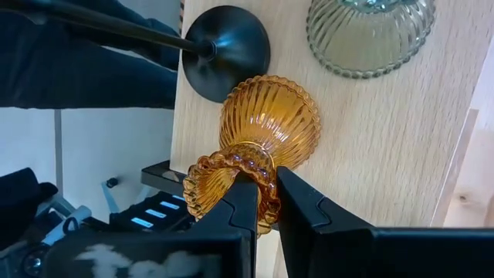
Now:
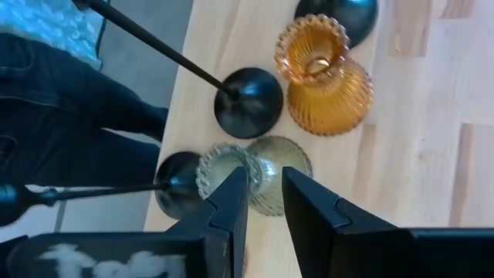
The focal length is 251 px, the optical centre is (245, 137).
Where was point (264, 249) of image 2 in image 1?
[352, 122]
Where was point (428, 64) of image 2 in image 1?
out of view
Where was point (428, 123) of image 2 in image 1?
out of view
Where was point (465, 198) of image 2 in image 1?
out of view
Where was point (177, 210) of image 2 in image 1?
[222, 84]
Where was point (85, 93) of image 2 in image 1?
out of view
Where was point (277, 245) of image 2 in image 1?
[373, 114]
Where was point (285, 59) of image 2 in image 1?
out of view
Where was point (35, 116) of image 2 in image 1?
out of view
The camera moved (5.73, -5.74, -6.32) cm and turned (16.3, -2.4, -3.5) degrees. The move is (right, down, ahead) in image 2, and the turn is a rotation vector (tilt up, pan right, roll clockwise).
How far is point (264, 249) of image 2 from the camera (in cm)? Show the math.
Same point in image 1: (352, 122)
Lens distortion: small
Without the rotation = (352, 122) rotated by (-16.3, 2.4, 3.5) degrees = (366, 202)
Parallax in x = 366 − 264 = 102 px
Pixels from centre = 366 − 245 = 121 px
Depth = (focal length × move right − pixels from centre × move ahead) ÷ parallax = (251 × 5.73 − 121 × (-6.32)) ÷ 102 = (1438.23 − (-764.72)) ÷ 102 = 2202.95 ÷ 102 = 21.6 cm
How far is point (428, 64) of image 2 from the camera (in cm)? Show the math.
Same point in image 1: out of view, so can't triangulate
Depth ≈ 30.7 cm
